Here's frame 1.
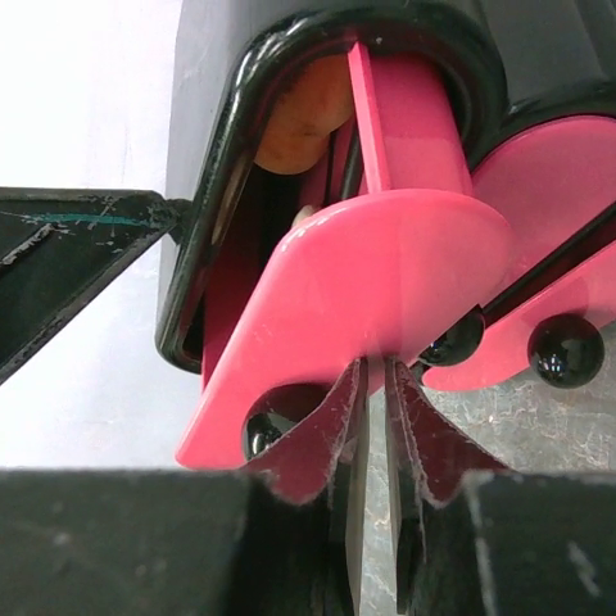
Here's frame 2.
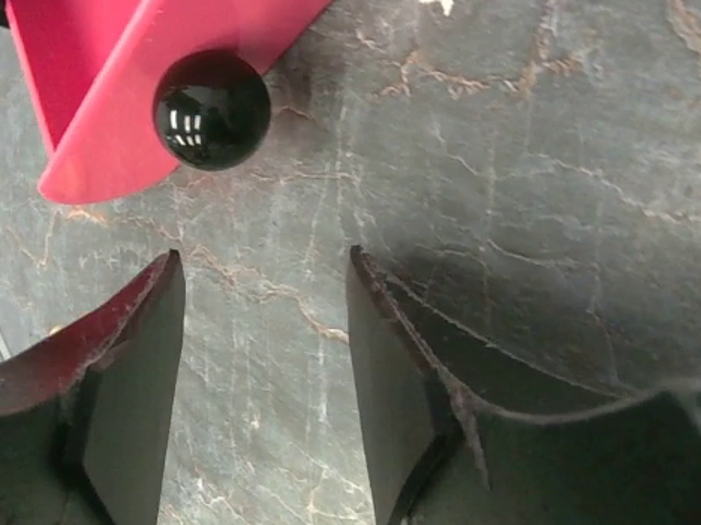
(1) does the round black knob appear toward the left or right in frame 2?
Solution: Left
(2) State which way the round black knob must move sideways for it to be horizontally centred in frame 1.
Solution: Left
